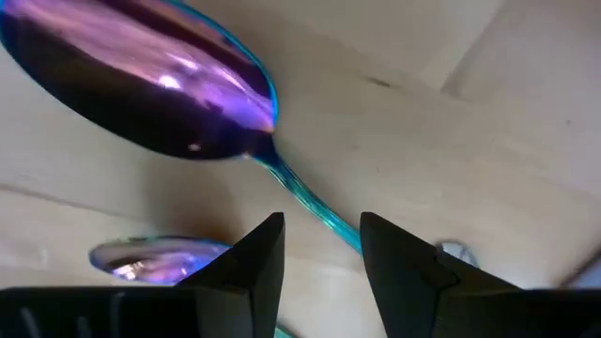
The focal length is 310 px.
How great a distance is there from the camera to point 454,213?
0.457 ft

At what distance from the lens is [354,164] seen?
0.117 metres

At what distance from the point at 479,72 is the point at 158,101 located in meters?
0.101

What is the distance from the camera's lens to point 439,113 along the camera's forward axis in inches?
4.20

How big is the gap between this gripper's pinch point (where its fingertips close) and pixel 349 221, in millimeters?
30

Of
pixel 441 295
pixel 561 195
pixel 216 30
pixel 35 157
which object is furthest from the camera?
pixel 561 195

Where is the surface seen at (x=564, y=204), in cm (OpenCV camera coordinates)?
(12.7, 1.6, 14.3)

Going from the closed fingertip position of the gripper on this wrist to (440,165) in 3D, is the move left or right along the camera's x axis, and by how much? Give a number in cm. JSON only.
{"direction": "right", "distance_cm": 4.7}

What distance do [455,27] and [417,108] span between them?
27 mm

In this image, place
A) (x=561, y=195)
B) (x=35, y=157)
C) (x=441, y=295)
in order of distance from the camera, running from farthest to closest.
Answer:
(x=561, y=195) > (x=35, y=157) > (x=441, y=295)

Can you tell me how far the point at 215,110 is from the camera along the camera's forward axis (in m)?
0.089

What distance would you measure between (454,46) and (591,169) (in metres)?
0.095

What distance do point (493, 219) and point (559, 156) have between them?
0.038 metres

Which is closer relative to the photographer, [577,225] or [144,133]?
[144,133]

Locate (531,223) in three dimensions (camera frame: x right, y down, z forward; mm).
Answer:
(116, 26, 149)

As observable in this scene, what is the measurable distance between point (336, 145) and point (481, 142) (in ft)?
0.186

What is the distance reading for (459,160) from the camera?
12.0 cm

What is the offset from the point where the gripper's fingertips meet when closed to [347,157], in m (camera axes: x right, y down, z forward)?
(0.008, -0.024, 0.005)

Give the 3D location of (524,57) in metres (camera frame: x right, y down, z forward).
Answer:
(0.073, -0.037, 0.097)

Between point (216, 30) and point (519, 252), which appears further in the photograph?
point (519, 252)

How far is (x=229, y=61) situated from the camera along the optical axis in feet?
0.271

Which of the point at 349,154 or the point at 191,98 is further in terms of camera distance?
the point at 349,154

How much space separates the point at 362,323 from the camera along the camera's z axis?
196 millimetres

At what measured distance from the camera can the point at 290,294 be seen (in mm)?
167

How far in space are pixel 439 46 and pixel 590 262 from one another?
0.178 m

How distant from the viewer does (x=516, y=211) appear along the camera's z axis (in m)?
0.143

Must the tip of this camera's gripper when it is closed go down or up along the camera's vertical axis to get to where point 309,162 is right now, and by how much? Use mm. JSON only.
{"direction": "up", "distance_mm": 22}
